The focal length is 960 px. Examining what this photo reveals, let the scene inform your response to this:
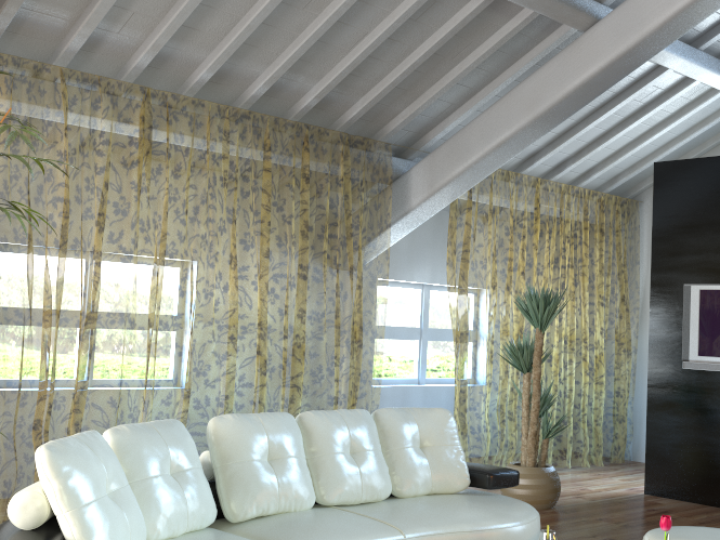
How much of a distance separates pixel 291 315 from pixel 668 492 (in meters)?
5.20

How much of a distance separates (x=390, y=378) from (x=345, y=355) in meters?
3.15

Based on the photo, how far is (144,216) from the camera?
10.8 meters

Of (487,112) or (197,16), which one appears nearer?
(197,16)

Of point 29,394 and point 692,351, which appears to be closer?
point 692,351

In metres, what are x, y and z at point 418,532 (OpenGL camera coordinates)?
(0.24, -1.09, -3.98)

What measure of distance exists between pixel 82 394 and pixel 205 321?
3197 mm

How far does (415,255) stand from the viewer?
8594 millimetres

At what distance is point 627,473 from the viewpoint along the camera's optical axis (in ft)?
27.9

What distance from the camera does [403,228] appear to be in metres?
7.57

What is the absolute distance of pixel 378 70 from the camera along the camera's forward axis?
21.4ft

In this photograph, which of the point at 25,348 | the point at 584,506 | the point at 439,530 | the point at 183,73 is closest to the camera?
the point at 439,530

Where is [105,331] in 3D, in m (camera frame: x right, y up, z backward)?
(-2.77, -0.67, -10.57)

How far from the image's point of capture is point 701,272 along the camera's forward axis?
720 centimetres

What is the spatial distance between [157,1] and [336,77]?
4.60 feet

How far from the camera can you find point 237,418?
13.3ft

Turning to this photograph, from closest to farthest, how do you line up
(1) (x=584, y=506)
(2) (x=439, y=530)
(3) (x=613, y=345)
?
(2) (x=439, y=530) < (1) (x=584, y=506) < (3) (x=613, y=345)

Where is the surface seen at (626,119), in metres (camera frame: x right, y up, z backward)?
(2.27, 1.28, -8.11)

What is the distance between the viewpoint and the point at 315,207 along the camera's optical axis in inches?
443

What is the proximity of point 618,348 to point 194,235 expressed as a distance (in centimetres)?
1413

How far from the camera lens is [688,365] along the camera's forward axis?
7.19 m

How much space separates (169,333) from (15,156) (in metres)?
6.81

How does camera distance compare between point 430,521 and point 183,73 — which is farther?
point 183,73
